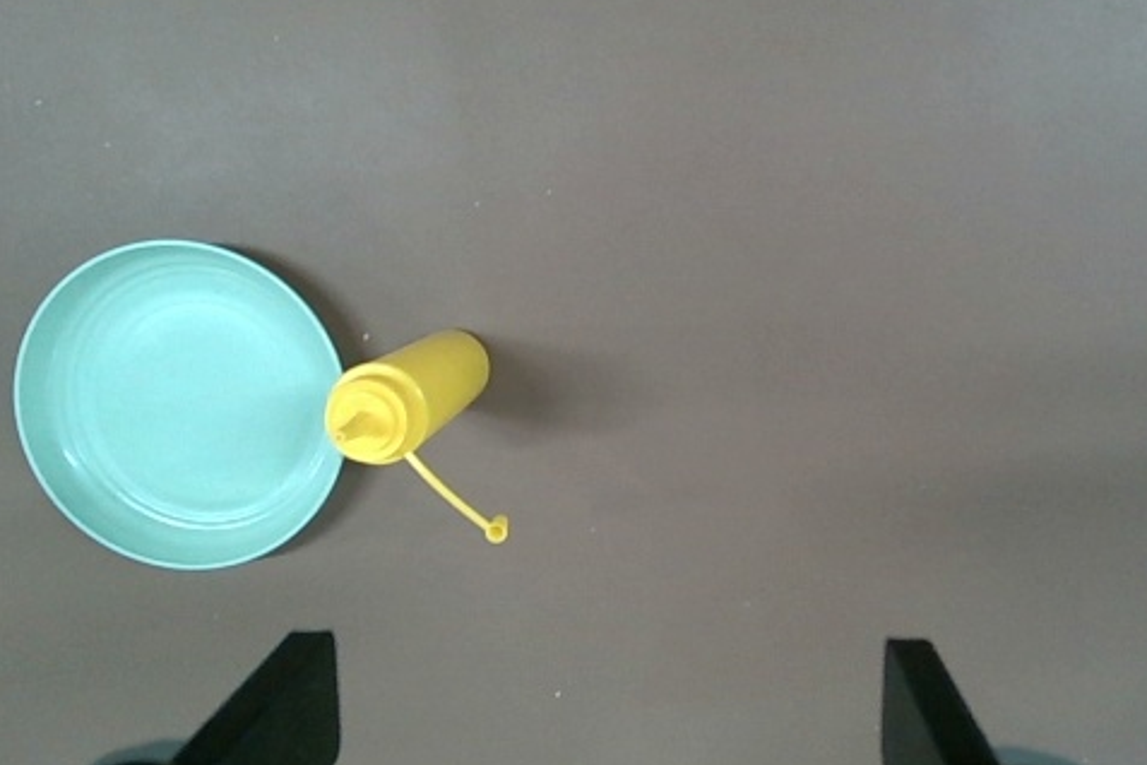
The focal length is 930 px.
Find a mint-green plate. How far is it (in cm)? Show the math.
Pixel: (179, 374)
Opposite edges: (177, 241), (177, 566)
Apparent size = 566 - 241 = 325 px
Physical size ≈ 19.7 cm
Distance from the camera = focal length * physical size / apparent size = 930 * 19.7 / 325 = 56.4 cm
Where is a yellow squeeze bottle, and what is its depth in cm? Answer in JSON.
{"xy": [388, 405], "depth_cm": 41.3}
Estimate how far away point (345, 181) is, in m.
0.550
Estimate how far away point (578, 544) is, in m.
0.577
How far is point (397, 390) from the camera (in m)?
0.418
